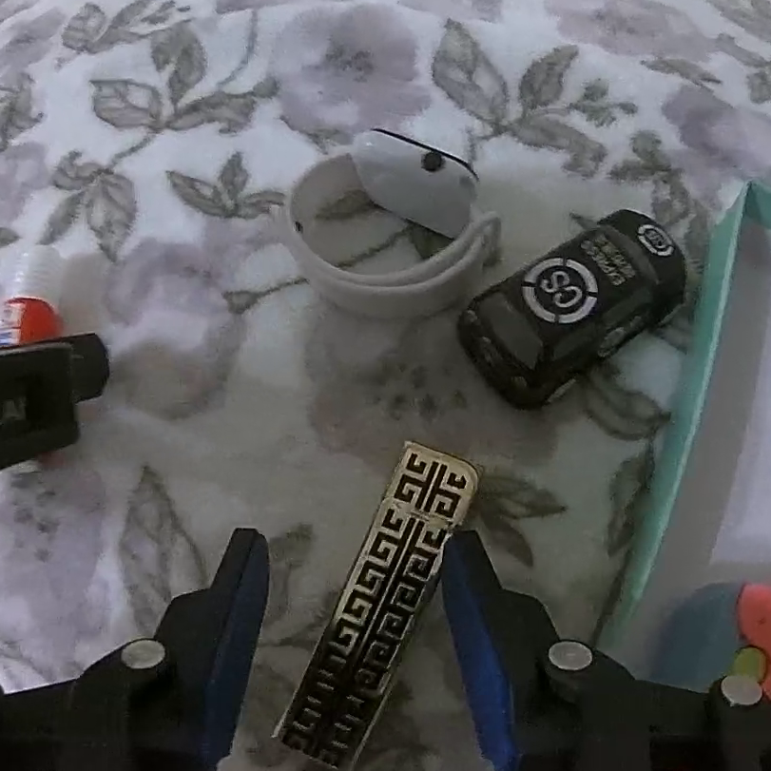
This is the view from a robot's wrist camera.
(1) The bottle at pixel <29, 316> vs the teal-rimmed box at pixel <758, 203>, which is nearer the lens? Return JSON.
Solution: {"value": "teal-rimmed box"}
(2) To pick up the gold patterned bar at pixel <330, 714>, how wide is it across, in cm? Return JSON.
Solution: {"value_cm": 1.8}
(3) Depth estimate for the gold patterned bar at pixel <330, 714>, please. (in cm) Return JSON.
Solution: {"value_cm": 12.1}
